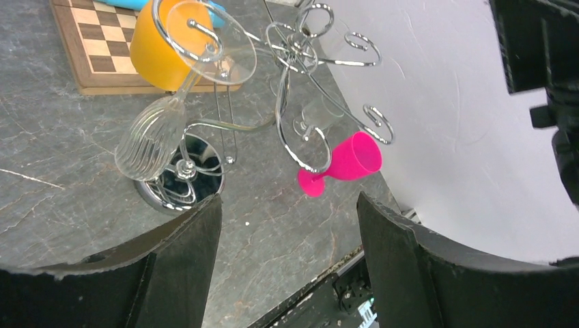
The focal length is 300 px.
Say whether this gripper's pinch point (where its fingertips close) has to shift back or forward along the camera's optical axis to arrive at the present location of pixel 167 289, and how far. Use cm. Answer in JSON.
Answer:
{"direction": "back", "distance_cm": 6.5}

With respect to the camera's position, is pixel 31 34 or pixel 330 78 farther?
pixel 330 78

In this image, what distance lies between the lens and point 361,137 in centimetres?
55.9

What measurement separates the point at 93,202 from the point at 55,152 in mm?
86

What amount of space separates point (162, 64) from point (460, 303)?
13.10 inches

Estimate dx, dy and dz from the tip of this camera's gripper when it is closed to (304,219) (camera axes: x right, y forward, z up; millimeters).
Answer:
(24, 467, -95)

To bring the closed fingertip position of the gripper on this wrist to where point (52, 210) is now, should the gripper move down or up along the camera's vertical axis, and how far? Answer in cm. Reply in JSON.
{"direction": "down", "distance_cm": 3.9}

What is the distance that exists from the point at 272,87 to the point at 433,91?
41.0 cm

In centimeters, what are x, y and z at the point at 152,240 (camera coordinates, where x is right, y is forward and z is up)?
(-4.3, 8.9, -2.3)

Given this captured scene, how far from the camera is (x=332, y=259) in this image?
62.0 centimetres

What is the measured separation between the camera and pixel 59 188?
1.278ft

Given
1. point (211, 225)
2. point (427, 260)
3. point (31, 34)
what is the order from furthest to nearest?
1. point (31, 34)
2. point (211, 225)
3. point (427, 260)

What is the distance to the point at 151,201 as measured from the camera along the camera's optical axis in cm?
44.5

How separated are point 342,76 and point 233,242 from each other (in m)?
0.630

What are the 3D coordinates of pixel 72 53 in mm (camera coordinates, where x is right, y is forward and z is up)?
(-334, 440, 168)

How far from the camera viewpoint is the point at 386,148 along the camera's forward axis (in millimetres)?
874

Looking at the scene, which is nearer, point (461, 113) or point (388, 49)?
point (461, 113)

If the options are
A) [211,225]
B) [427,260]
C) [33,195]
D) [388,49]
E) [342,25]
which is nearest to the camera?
[427,260]

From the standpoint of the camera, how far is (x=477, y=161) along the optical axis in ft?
2.362

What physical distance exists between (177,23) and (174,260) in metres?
0.260

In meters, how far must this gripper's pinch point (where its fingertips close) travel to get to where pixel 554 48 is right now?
0.211

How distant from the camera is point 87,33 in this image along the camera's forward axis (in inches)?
18.32

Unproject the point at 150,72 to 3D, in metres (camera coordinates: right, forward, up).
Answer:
(-0.159, 0.325, 0.102)

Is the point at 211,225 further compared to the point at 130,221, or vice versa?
the point at 130,221

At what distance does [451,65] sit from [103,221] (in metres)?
0.779

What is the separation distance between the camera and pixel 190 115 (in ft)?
1.801

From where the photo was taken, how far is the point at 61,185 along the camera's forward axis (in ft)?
1.285
